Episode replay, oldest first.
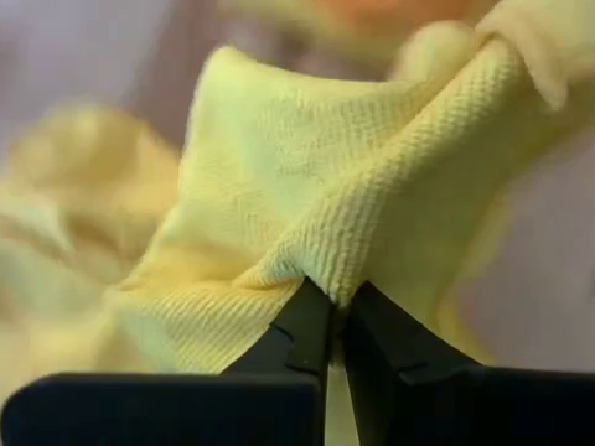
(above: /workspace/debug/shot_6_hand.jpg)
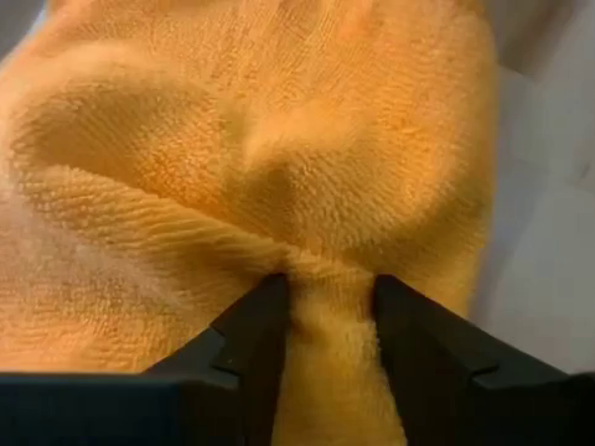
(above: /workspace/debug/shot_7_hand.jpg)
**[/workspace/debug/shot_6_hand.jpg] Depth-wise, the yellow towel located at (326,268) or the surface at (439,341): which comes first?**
surface at (439,341)

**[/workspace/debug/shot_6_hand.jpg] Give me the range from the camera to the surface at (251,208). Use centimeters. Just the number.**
13.0

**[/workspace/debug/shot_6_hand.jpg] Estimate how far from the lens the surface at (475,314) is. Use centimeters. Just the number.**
21.6

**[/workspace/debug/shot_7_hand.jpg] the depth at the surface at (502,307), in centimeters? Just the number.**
10.1

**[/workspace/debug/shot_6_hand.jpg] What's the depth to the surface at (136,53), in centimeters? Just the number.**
23.6

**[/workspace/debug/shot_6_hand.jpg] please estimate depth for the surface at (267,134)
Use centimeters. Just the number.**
12.2

